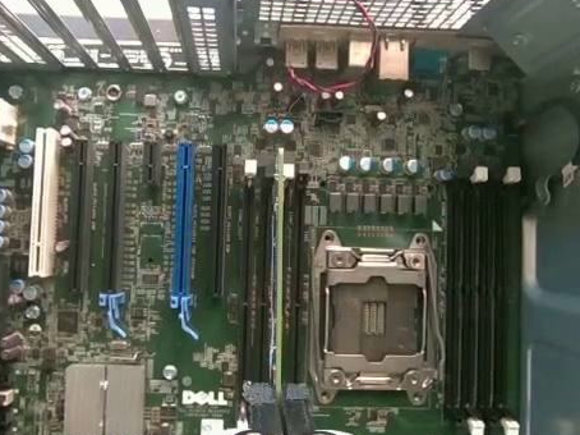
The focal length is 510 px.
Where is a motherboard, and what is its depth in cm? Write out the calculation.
Pixel: (245, 228)
Edges: (13, 270), (502, 263)
Size in pixels = √((502 - 13)² + (270 - 263)²) = 489 px
Actual size ≈ 29.4 cm
Depth = focal length · actual size / size in pixels = 510 · 29.4 / 489 = 30.7 cm
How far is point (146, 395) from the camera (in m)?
0.296
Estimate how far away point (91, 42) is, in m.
0.264
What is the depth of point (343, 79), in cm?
30.2
